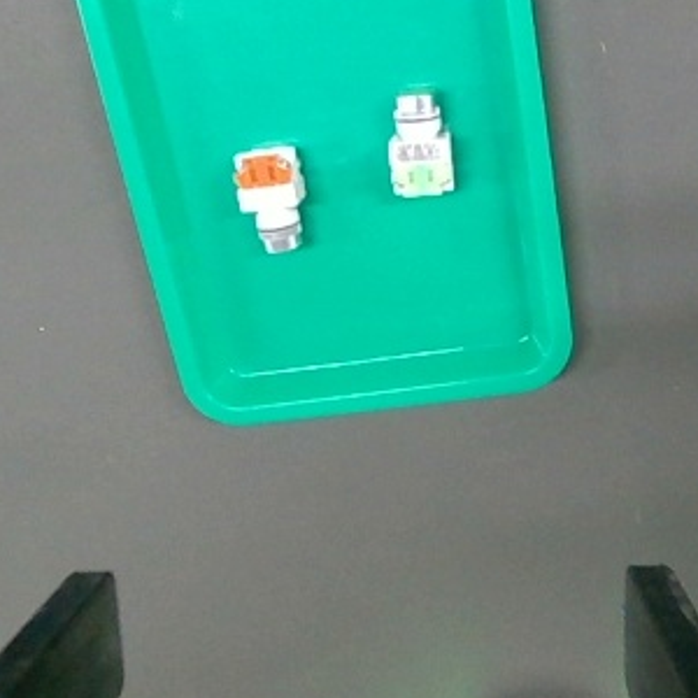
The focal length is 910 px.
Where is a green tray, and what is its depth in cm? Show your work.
Location: (268, 12)
Opposite edges: (127, 185), (544, 107)
Apparent size = √((544 − 127)² + (185 − 107)²) = 424 px
True size ≈ 26.3 cm
Depth = focal length × true size ÷ apparent size = 910 × 26.3 ÷ 424 = 56.4 cm
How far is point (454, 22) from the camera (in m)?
0.55
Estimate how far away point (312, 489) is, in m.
0.66
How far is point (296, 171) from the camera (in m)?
0.56
